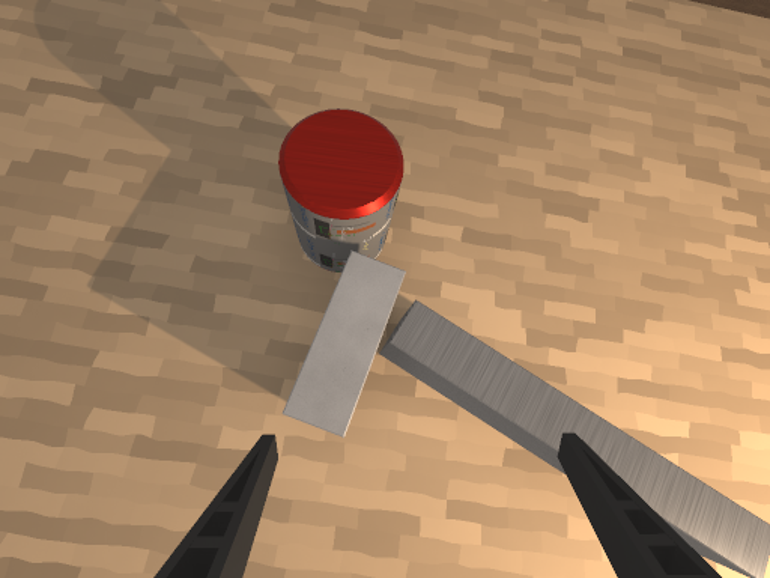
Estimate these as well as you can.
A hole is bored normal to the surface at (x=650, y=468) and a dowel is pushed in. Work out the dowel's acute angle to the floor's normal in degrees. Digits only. 0
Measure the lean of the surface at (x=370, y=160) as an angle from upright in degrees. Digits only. 90
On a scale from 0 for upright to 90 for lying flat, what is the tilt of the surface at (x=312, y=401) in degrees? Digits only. 90
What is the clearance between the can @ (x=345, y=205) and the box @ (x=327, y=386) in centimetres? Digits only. 1.0
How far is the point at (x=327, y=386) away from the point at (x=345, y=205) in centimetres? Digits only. 10.2
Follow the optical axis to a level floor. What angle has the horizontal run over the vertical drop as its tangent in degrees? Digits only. 16
